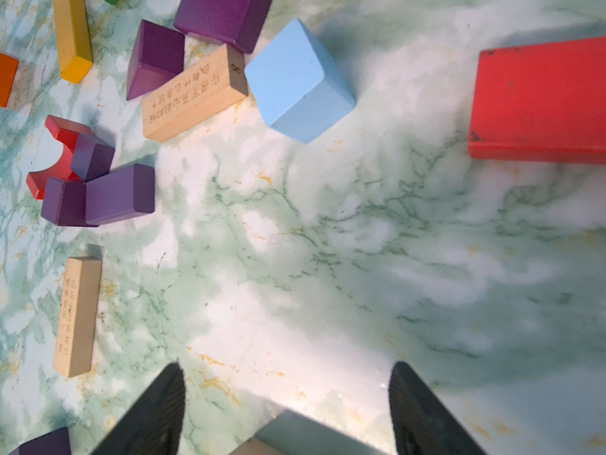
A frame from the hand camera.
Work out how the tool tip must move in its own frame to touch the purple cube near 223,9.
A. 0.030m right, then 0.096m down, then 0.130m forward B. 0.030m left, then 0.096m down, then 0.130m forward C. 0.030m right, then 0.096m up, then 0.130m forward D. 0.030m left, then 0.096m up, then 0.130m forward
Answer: D. 0.030m left, then 0.096m up, then 0.130m forward
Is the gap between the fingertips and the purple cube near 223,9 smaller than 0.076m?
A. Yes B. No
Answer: B. No
